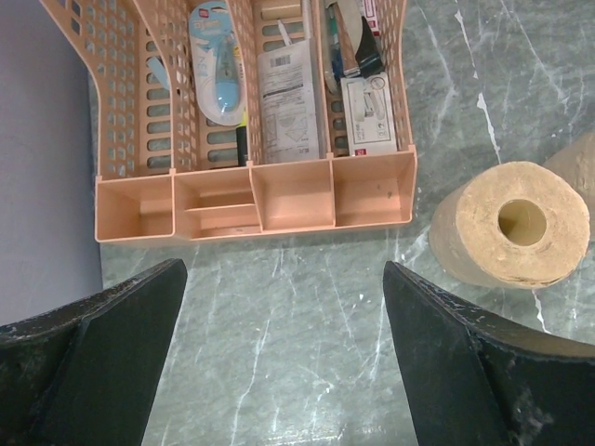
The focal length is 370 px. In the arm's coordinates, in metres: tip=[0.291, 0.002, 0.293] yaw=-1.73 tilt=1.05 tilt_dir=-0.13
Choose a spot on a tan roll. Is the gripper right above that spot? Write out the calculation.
Tan roll: at (534, 223)
Where the gripper would land: (315, 284)
Gap right in the image: about 0.202 m
Gap up in the image: about 0.053 m
Image right, in the arm's axes = (cos(yaw), sin(yaw)) = (cos(-1.73), sin(-1.73)) = (-0.159, -0.987)
Image up, in the arm's axes = (-sin(yaw), cos(yaw)) = (0.987, -0.159)
Move = gap right * image right + gap up * image up = 0.202 * (-0.159, -0.987) + 0.053 * (0.987, -0.159) = (0.020, -0.208) m
Target = tip + move = (0.291, 0.002) + (0.020, -0.208) = (0.311, -0.206) m
Length of the move = sqrt(0.020^2 + (-0.208)^2) = 0.209 m
Lined up (within 0.02 m)? 0.209 >= 0.02, so no
